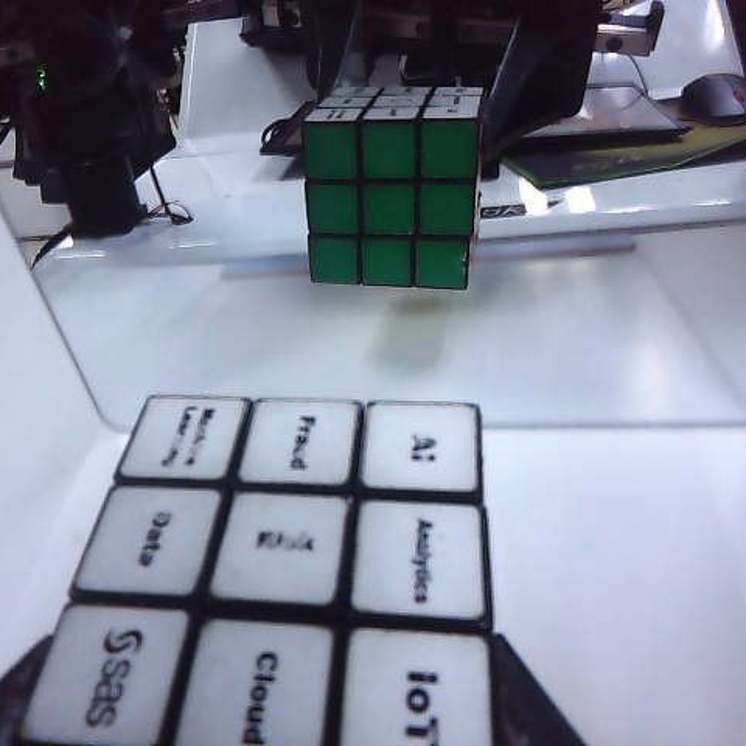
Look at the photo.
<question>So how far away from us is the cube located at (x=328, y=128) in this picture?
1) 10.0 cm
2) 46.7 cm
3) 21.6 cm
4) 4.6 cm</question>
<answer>3</answer>
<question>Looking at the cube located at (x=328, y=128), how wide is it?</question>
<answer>1.7 cm</answer>
